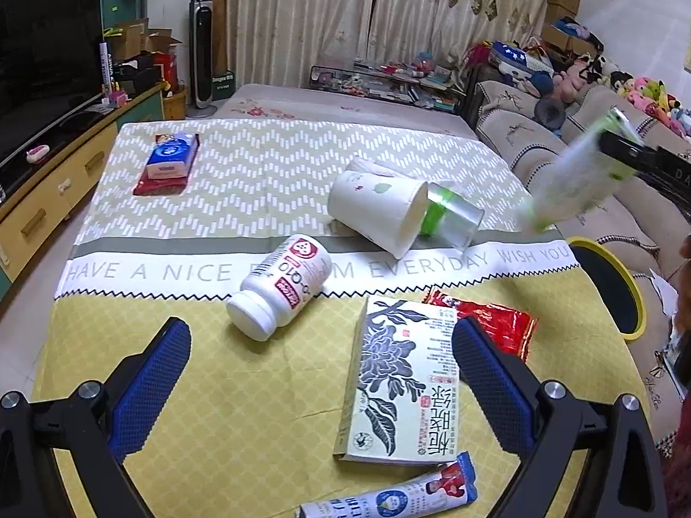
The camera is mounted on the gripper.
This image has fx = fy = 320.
Input: Edge to edge, how wide is the bottle seen at (292, 274)? Say it as you would aloud.
Output: Four centimetres
Input: longest dimension the bottle seen at (292, 274)
Say it as you would aloud.
Output: Nine centimetres
Input: Looking at this photo, what's the depth of the bottle seen at (292, 274)? Say it as you would aloud.
Output: Twenty-three centimetres
